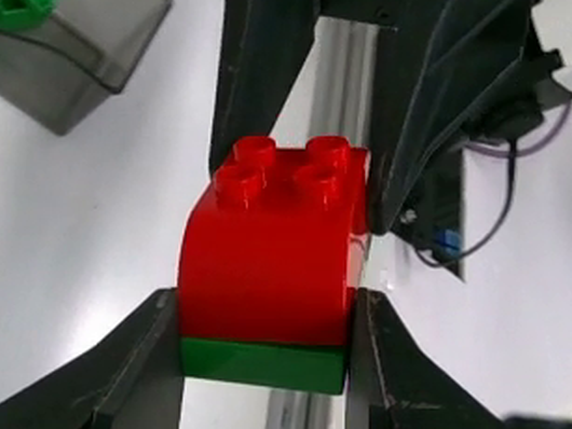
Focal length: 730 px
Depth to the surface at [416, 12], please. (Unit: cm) 16.0
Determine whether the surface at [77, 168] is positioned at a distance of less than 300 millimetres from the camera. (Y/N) N
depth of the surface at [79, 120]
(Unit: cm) 38.8
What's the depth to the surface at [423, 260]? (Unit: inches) 22.2
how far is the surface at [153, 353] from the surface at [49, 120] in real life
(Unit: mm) 311
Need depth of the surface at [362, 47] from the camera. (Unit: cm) 61.2
